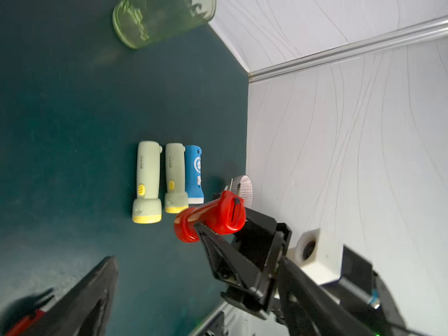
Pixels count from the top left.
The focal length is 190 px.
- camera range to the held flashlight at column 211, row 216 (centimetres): 20.0
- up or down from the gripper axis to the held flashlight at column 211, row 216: down
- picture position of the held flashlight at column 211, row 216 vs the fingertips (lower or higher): higher
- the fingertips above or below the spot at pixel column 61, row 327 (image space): above
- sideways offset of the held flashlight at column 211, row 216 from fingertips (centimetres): 1.4 to the right
